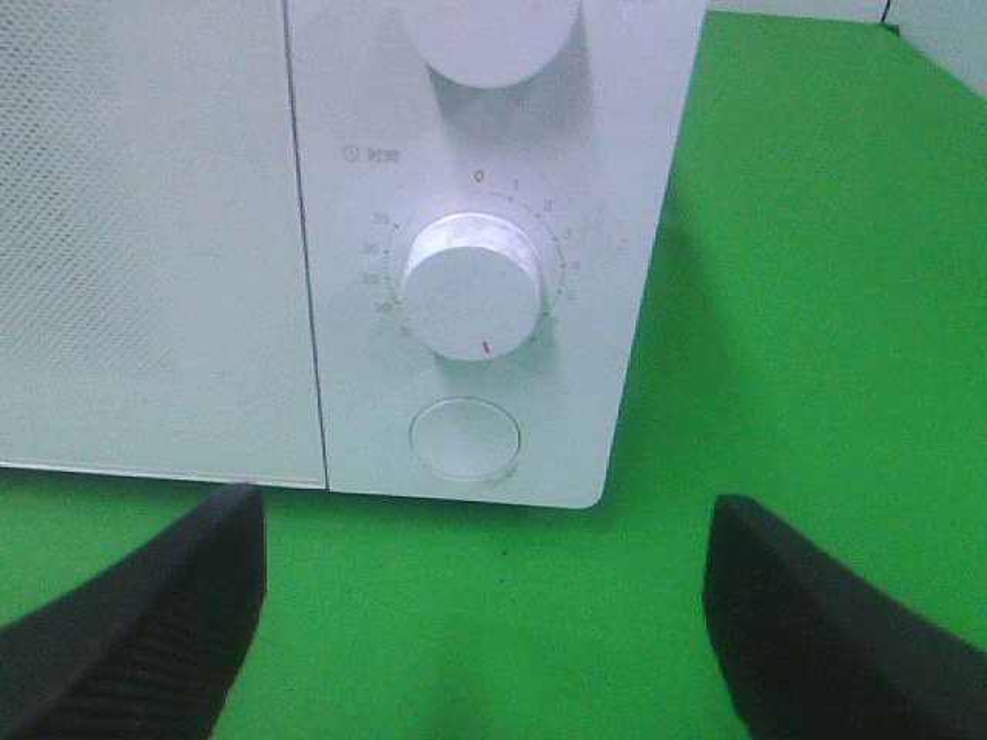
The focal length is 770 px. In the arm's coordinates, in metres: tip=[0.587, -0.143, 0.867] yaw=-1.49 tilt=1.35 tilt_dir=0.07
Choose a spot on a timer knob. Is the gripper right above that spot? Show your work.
Timer knob: pixel (474, 285)
Spot straight below the gripper: below the picture
Gap right in the picture ≈ -0.003 m
Gap up in the picture ≈ 0.086 m
Picture right, in the arm's axes = (cos(yaw), sin(yaw)) = (cos(-1.49), sin(-1.49)) = (0.081, -0.997)
Picture up, in the arm's axes = (-sin(yaw), cos(yaw)) = (0.997, 0.081)
Move = gap right · picture right + gap up · picture up = -0.003 · (0.081, -0.997) + 0.086 · (0.997, 0.081) = (0.085, 0.010) m
Goal = tip + move = (0.587, -0.143) + (0.085, 0.010) = (0.672, -0.133) m
Distance to move = √(0.085² + 0.010²) = 0.086 m
Lined up (within 0.02 m)? 0.086 ≥ 0.02, so no
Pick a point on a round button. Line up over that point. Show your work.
Round button: pixel (463, 437)
Spot straight below the gripper: below the picture
Gap right in the picture ≈ -0.004 m
Gap up in the picture ≈ 0.103 m
Picture right, in the arm's axes = (cos(yaw), sin(yaw)) = (cos(-1.49), sin(-1.49)) = (0.081, -0.997)
Picture up, in the arm's axes = (-sin(yaw), cos(yaw)) = (0.997, 0.081)
Move = gap right · picture right + gap up · picture up = -0.004 · (0.081, -0.997) + 0.103 · (0.997, 0.081) = (0.102, 0.012) m
Goal = tip + move = (0.587, -0.143) + (0.102, 0.012) = (0.689, -0.131) m
Distance to move = √(0.102² + 0.012²) = 0.103 m
Lined up to begin with (within 0.02 m)? 0.103 ≥ 0.02, so no
